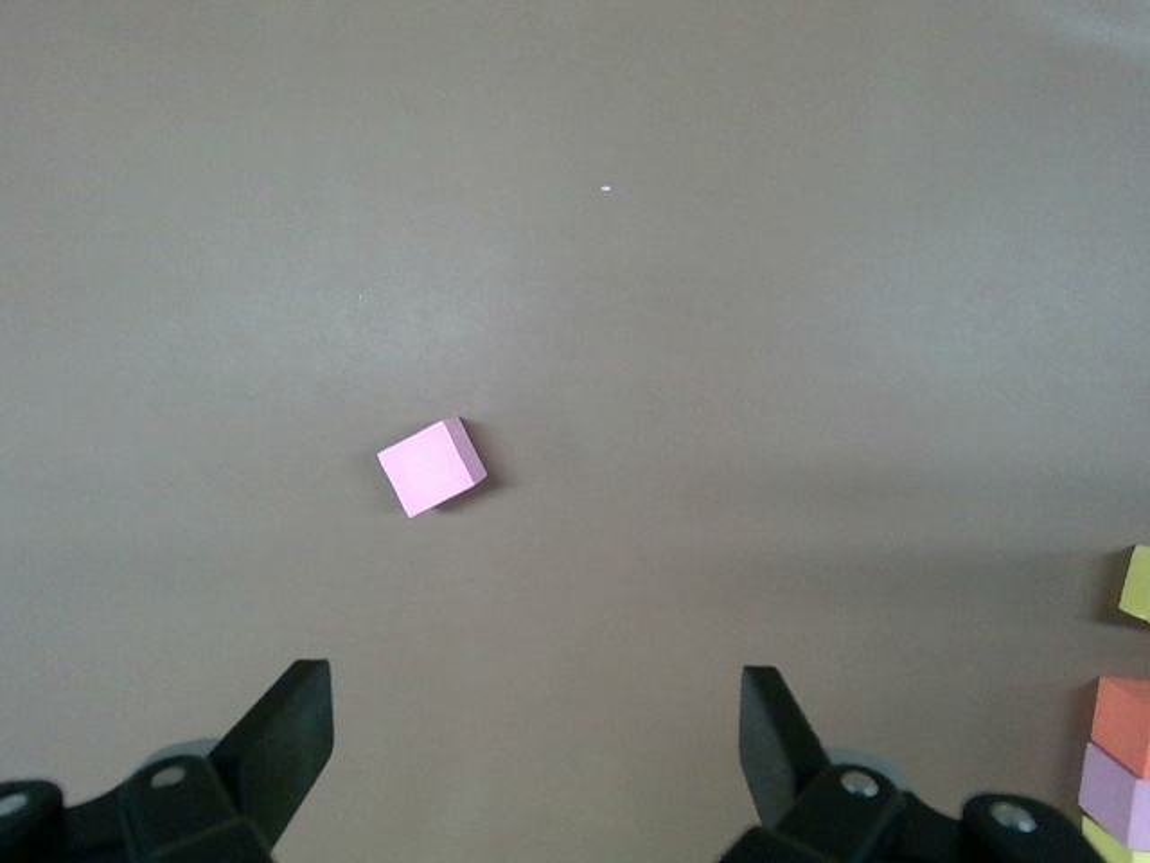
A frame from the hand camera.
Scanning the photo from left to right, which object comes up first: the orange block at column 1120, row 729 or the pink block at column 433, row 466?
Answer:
the pink block
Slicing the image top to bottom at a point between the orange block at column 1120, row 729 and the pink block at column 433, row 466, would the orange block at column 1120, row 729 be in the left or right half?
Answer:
right
